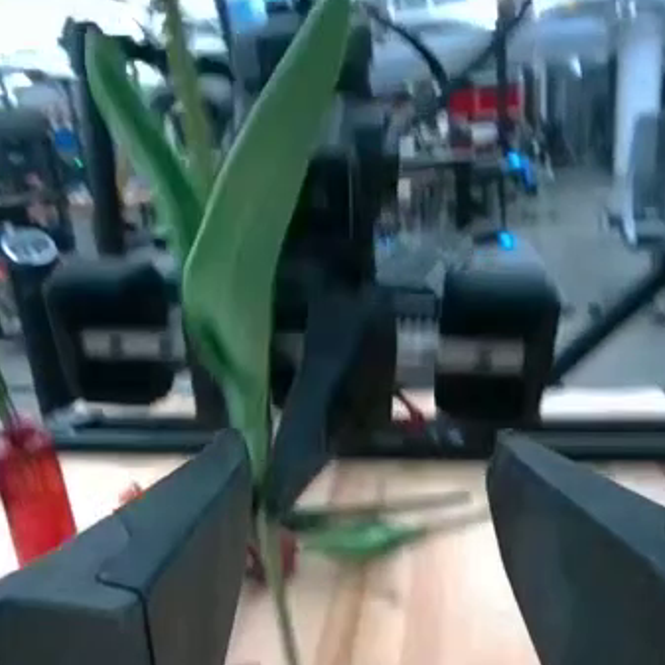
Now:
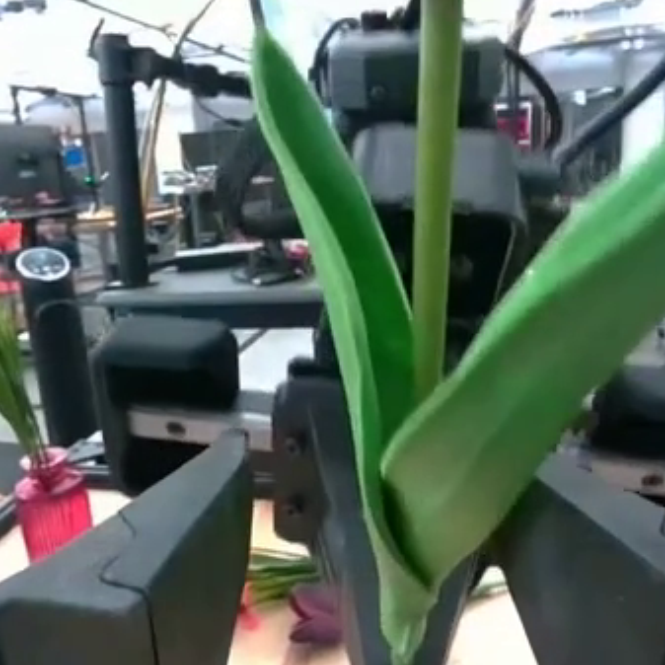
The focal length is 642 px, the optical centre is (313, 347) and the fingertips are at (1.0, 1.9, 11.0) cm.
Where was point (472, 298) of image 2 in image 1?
[335, 224]
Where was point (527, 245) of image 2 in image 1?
[360, 180]
